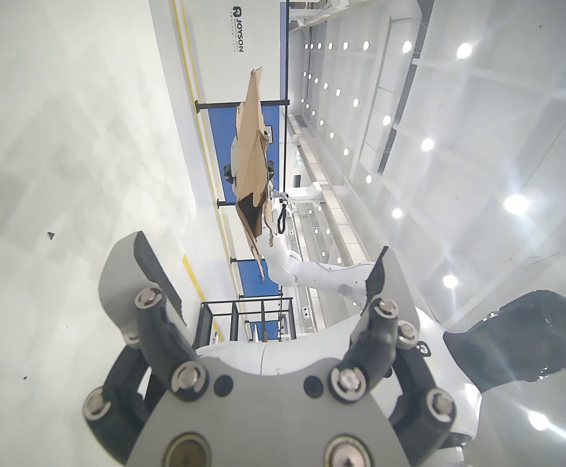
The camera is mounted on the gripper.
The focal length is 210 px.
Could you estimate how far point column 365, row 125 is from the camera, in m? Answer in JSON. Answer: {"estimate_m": 5.13}
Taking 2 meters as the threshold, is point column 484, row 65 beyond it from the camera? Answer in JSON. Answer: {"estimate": true}
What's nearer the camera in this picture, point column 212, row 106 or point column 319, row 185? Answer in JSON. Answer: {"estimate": "point column 212, row 106"}
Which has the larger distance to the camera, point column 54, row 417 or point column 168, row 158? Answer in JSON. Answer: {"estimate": "point column 168, row 158"}
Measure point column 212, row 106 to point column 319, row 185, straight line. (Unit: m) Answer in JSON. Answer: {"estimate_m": 4.77}
